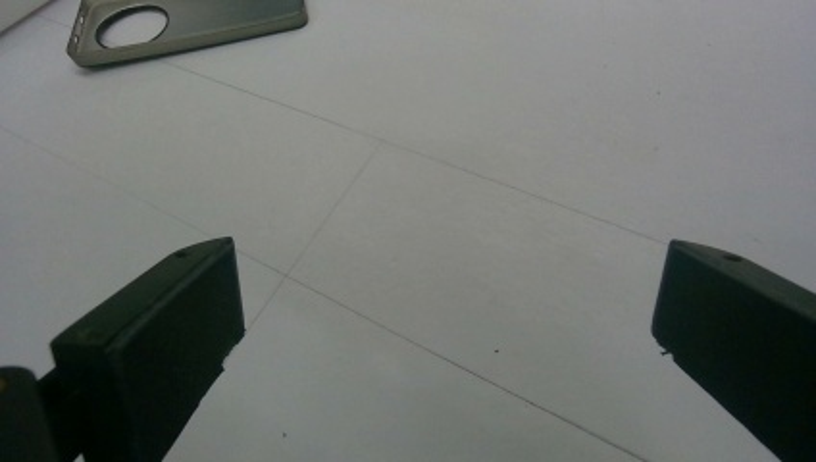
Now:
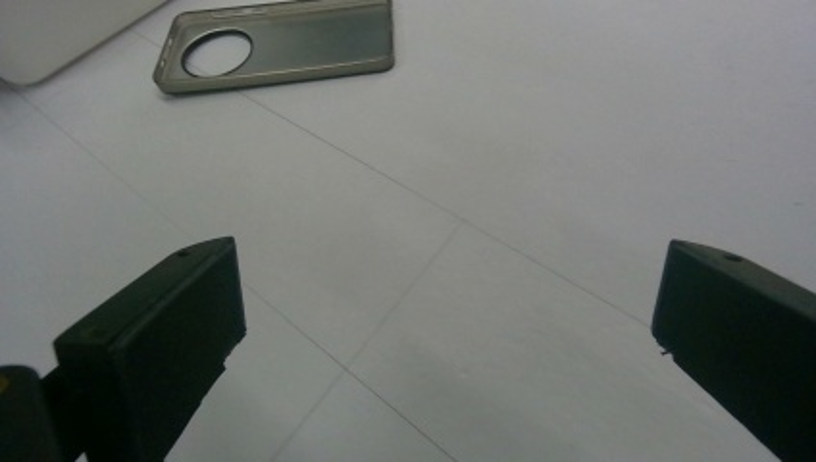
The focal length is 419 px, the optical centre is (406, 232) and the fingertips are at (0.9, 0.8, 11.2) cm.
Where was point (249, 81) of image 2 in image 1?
[167, 48]
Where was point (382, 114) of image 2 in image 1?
[300, 63]
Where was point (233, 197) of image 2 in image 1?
[164, 151]
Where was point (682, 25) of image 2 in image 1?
out of view
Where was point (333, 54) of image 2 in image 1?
[248, 15]
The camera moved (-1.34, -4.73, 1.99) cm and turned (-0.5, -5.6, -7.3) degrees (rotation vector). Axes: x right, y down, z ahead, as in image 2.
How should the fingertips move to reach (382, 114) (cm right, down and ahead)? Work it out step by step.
Match in image 1: (300, 63)
Lens distortion: small
With the camera's turn undone = (300, 63) rotated by (0.5, 5.6, 7.3) degrees = (364, 52)
Disparity in y = 52 - 114 = -62 px
Pixels from centre = 52 - 232 = -180 px
Depth = (focal length × move down - pixels from centre × move ahead) / disparity = (419 × (-4.73) - (-180) × 1.99) / (-62) = (-1981.87 - (-358.2)) / (-62) = -1623.67 / (-62) = 26.2 cm
Right of the camera = (x - centre x) × depth / focal length = (382 - 406) × 26.2 / 419 = -1.5 cm
Down from the camera = (y - centre y) × depth / focal length = (114 - 232) × 26.2 / 419 = -7.4 cm
From the fingertips = (right, down, depth) - fingertips = (-1.5, -7.4, 26.2) - (0.9, 0.8, 11.2) = (-2.4, -8.2, 15.0) cm
Would closing now pinch that exact spot? no
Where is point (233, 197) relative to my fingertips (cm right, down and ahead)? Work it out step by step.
Match in image 1: (164, 151)
Lens distortion: small
With the camera's turn undone = (164, 151) rotated by (0.5, 5.6, 7.3) degrees = (227, 125)
Disparity in y = 125 - 197 = -72 px
Pixels from centre = 125 - 232 = -107 px
Depth = (focal length × move down - pixels from centre × move ahead) / disparity = (419 × (-4.73) - (-107) × 1.99) / (-72) = (-1981.87 - (-212.93)) / (-72) = -1768.94 / (-72) = 24.6 cm
Right of the camera = (x - centre x) × depth / focal length = (233 - 406) × 24.6 / 419 = -10.2 cm
Down from the camera = (y - centre y) × depth / focal length = (197 - 232) × 24.6 / 419 = -2.1 cm
From the fingertips = (right, down, depth) - fingertips = (-10.2, -2.1, 24.6) - (0.9, 0.8, 11.2) = (-11.1, -2.9, 13.4) cm
Would closing now pinch that exact spot? no
